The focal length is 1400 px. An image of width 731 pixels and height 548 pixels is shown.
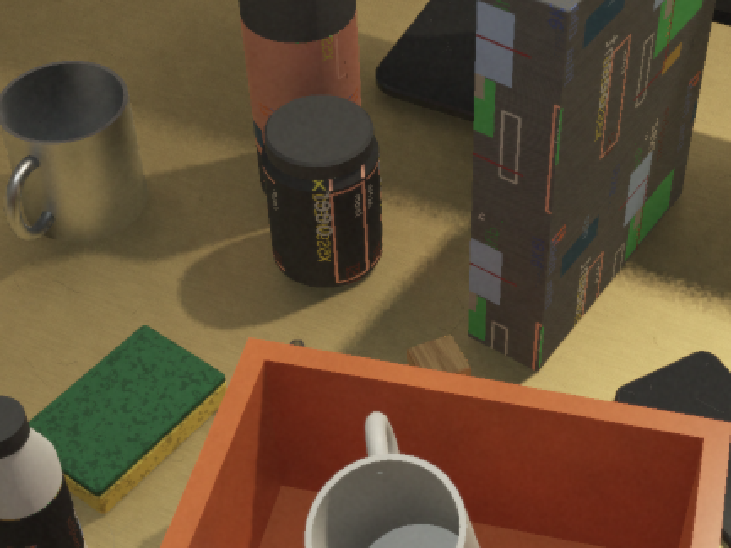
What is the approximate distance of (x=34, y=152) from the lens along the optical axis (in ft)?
3.043

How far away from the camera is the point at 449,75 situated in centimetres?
108.4

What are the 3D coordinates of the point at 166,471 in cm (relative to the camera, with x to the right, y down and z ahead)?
(-11.9, 11.9, 85.0)

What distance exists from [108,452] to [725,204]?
0.465 meters

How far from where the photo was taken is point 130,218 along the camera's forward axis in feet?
3.260

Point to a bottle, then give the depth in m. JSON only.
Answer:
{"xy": [24, 499], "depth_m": 0.726}

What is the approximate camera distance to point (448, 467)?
0.780 meters

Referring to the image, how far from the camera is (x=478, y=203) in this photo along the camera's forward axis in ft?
2.692

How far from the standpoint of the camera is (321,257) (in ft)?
3.012

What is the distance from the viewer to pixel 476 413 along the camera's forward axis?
73.7cm

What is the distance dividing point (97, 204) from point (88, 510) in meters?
0.229

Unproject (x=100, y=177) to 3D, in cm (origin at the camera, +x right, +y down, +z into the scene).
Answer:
(-17.8, -6.5, 95.1)

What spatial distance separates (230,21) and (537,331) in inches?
17.31

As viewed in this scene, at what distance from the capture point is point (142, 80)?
1107 mm
